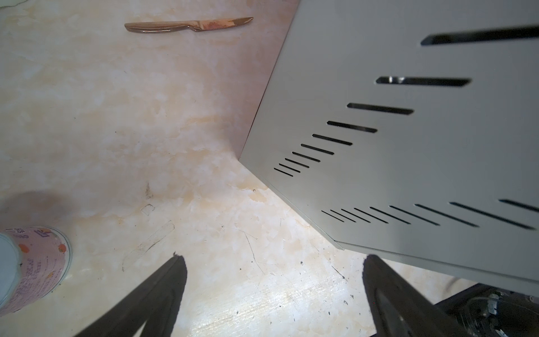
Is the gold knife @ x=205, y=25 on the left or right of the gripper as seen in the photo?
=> left
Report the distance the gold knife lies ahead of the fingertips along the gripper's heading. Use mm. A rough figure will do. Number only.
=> 340
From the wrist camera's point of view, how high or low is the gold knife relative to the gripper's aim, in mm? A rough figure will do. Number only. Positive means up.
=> 138
